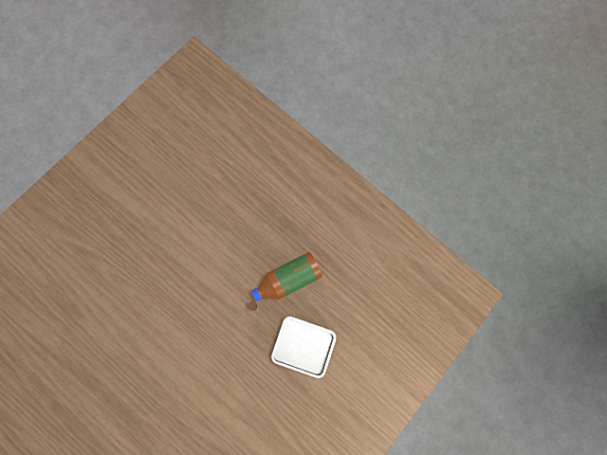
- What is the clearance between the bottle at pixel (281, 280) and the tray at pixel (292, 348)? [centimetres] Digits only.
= 5
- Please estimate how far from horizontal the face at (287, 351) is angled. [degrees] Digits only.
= 0
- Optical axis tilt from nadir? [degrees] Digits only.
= 12
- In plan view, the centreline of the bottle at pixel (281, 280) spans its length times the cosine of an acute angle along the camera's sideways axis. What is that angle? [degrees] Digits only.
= 27
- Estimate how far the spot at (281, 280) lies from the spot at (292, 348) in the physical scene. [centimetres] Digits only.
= 17
